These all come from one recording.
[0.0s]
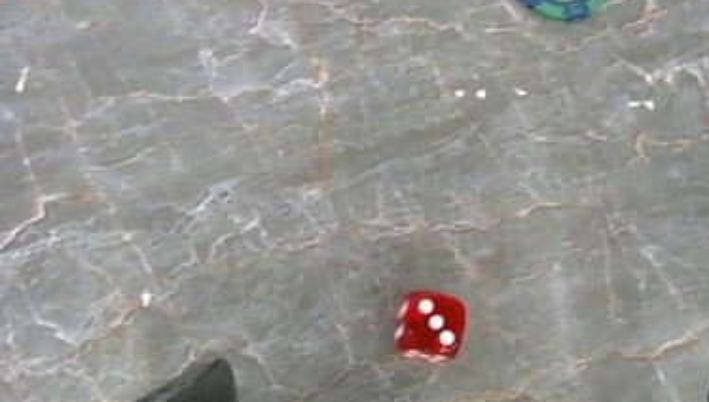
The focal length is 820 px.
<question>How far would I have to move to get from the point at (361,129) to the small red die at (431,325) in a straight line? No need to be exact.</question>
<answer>7 cm</answer>
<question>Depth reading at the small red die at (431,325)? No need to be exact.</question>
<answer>23 cm</answer>
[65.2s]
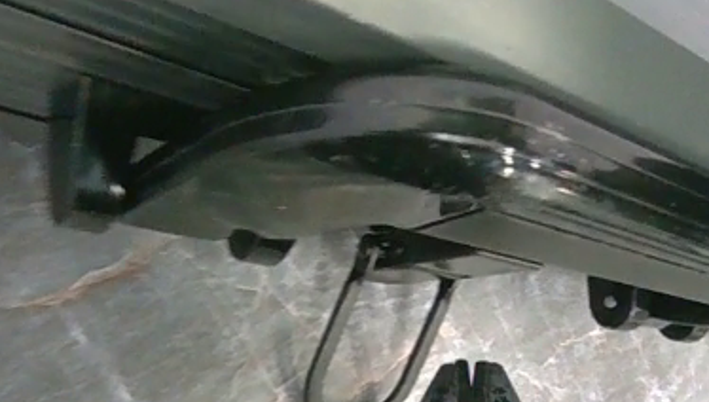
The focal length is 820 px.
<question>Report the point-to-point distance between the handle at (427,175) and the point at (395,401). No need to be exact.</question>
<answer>11 cm</answer>
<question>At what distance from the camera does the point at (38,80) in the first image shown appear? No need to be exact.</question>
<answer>26 cm</answer>
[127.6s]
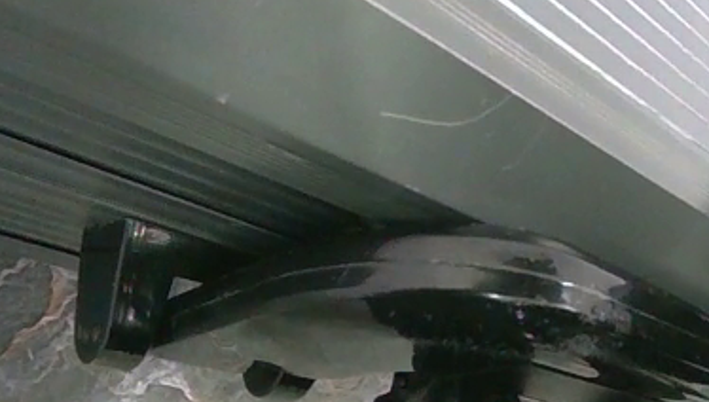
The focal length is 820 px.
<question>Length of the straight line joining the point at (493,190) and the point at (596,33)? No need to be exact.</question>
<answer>3 cm</answer>
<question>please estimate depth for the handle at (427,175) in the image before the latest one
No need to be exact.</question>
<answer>9 cm</answer>
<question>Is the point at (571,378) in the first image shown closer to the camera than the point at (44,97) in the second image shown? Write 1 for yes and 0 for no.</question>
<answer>0</answer>
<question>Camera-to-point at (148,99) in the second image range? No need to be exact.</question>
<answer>11 cm</answer>
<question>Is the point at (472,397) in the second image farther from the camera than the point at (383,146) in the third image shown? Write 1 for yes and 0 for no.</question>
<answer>1</answer>
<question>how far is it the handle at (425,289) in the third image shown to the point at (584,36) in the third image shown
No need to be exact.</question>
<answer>4 cm</answer>
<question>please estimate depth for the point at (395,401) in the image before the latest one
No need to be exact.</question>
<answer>19 cm</answer>
